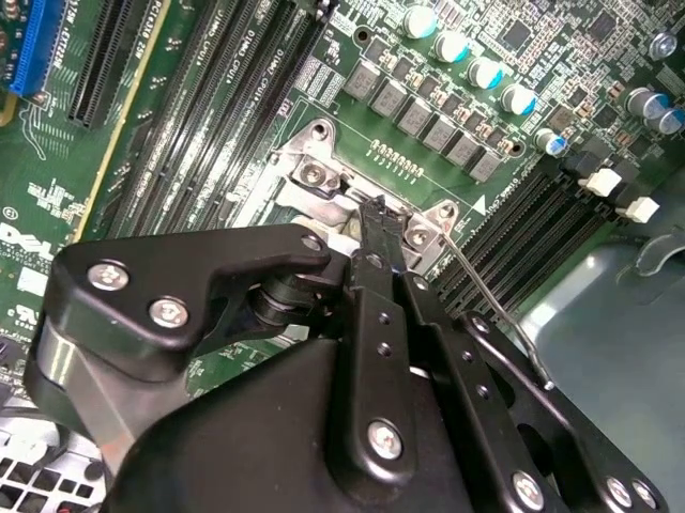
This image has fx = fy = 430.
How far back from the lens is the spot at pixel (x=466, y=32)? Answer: 13 centimeters
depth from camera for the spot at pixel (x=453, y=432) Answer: 8 centimeters
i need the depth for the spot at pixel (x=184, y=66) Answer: 13 centimeters
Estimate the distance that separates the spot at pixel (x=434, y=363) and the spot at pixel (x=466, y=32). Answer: 10 centimeters
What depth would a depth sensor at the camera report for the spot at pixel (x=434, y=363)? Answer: 10 centimeters
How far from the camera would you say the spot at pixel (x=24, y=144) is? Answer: 14 centimeters
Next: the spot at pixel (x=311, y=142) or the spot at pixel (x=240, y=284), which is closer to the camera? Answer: the spot at pixel (x=240, y=284)
